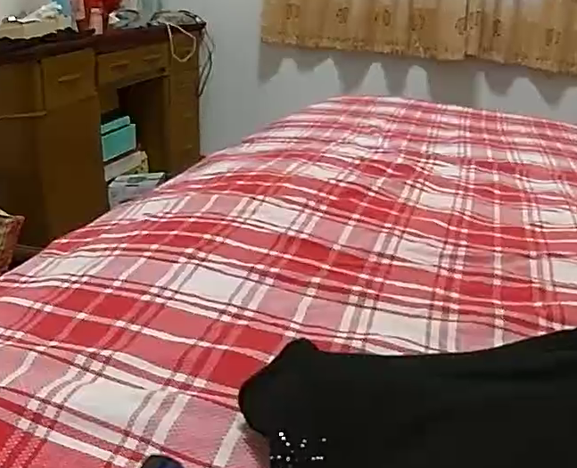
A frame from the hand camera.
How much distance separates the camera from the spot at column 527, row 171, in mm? 876 mm
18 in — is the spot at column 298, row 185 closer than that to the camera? no
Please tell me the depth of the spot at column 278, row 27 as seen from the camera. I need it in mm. 2370 mm
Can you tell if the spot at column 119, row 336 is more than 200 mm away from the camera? yes
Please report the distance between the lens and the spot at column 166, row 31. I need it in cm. 220.2 cm
